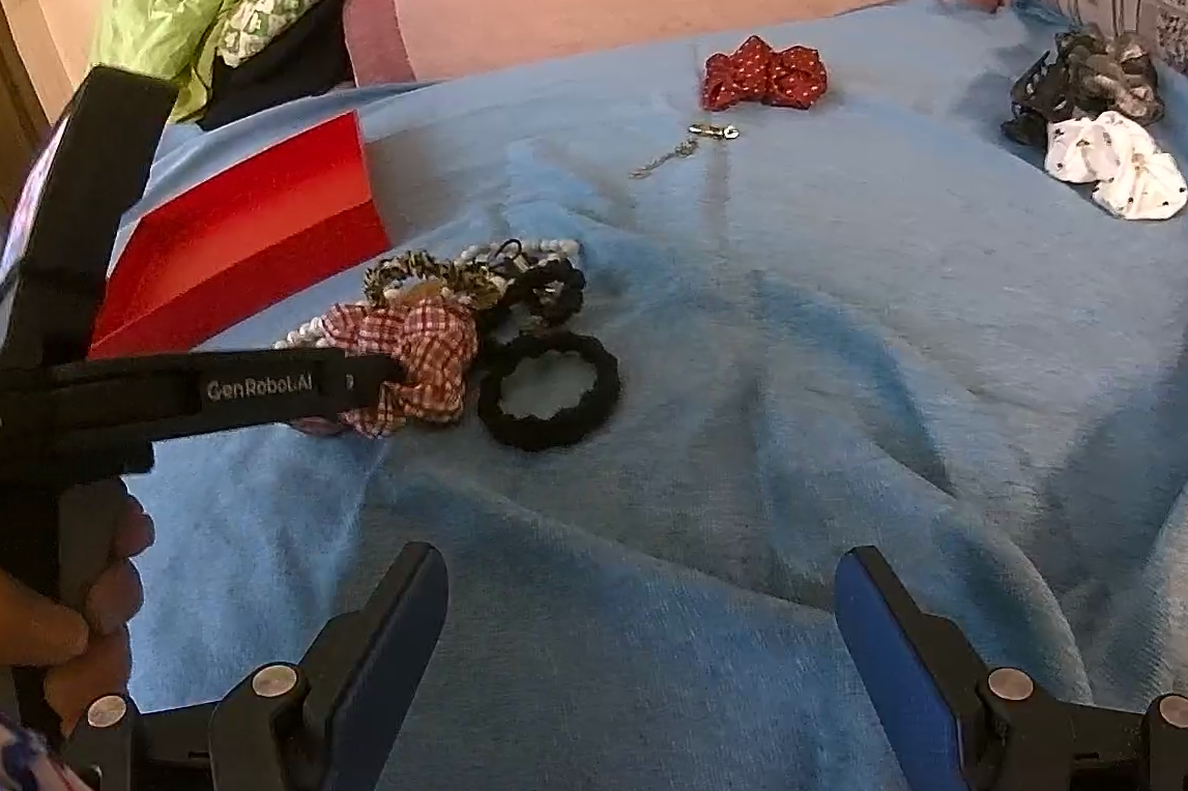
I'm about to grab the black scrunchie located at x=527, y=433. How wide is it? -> Just about 5.4 centimeters.
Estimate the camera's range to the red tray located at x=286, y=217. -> It's 42.8 centimeters away.
